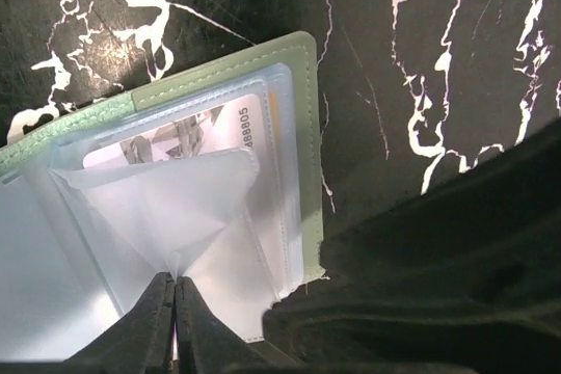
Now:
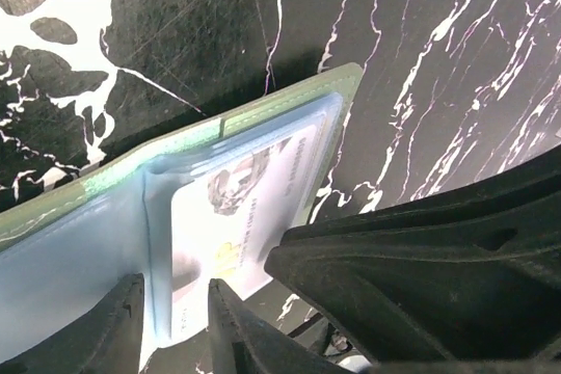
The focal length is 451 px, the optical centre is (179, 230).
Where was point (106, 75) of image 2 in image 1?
[159, 10]
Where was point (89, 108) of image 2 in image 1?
[148, 41]
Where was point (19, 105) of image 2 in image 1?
[88, 37]
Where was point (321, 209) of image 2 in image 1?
[435, 172]
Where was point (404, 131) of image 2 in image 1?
[542, 80]
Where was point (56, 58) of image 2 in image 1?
out of view
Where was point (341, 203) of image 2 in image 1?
[463, 168]
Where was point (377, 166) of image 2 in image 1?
[509, 125]
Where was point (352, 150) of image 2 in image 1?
[464, 100]
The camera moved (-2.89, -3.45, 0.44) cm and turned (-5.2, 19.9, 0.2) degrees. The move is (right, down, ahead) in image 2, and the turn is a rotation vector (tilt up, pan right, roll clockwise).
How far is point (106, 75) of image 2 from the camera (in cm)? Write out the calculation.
Same point in image 1: (159, 10)
Lens distortion: small
Corrected for the turn = (159, 10) rotated by (5.2, -19.9, -0.2) degrees = (-14, -65)
Disparity in y = -65 - 75 = -140 px
Pixels from centre = -65 - 230 = -295 px
Depth = (focal length * move down - pixels from centre * move ahead) / disparity = (451 * (-3.45) - (-295) * 0.44) / (-140) = (-1555.95 - (-129.8)) / (-140) = -1426.15 / (-140) = 10.2 cm
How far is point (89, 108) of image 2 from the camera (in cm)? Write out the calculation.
Same point in image 1: (148, 41)
Lens distortion: small
Corrected for the turn = (148, 41) rotated by (5.2, -19.9, -0.2) degrees = (-27, -30)
Disparity in y = -30 - 108 = -138 px
Pixels from centre = -30 - 230 = -260 px
Depth = (focal length * move down - pixels from centre * move ahead) / disparity = (451 * (-3.45) - (-260) * 0.44) / (-138) = (-1555.95 - (-114.4)) / (-138) = -1441.55 / (-138) = 10.4 cm
